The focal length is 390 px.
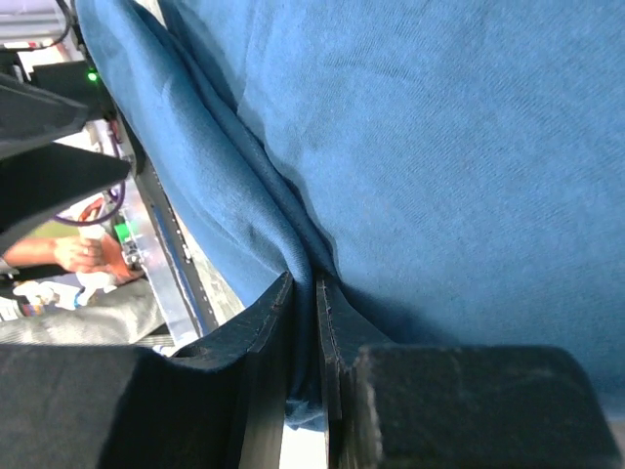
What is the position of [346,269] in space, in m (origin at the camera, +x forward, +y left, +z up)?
(0.131, -0.009, -0.012)

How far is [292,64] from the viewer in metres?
0.117

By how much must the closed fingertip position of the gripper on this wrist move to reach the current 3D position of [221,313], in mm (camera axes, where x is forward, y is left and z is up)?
(198, 84, -54)

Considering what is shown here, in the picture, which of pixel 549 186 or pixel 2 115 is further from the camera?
pixel 2 115

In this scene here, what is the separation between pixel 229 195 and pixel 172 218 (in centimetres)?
26.9

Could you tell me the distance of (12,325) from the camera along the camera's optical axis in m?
0.912

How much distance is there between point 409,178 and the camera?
0.323 feet

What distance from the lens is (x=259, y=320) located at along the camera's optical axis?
9.3 cm

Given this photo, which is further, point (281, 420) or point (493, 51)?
point (281, 420)

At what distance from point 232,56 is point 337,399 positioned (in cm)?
13.8

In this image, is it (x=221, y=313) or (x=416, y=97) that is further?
(x=221, y=313)

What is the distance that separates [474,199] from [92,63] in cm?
45.4

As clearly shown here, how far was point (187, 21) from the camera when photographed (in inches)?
6.68

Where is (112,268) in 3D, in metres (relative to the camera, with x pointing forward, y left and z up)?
(0.991, 0.540, -0.092)

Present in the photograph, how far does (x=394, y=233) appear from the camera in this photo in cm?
10.9

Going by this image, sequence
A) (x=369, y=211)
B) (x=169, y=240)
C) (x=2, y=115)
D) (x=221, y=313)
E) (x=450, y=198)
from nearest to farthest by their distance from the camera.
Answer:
(x=450, y=198)
(x=369, y=211)
(x=2, y=115)
(x=221, y=313)
(x=169, y=240)

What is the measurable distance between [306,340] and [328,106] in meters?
0.075

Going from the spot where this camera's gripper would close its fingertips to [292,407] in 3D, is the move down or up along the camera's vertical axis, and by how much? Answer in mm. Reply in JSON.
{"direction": "down", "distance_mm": 39}

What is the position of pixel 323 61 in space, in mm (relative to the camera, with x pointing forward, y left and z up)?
(106, -1, 48)

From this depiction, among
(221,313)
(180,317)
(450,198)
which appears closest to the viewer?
(450,198)

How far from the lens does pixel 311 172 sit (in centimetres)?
13.0

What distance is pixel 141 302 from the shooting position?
3.388ft

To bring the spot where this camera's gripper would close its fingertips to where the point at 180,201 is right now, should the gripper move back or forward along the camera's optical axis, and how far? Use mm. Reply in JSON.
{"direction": "forward", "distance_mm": 49}

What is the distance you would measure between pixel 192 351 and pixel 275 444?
0.128ft

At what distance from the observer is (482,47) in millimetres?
71

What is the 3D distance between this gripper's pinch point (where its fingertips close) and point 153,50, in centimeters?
12.2
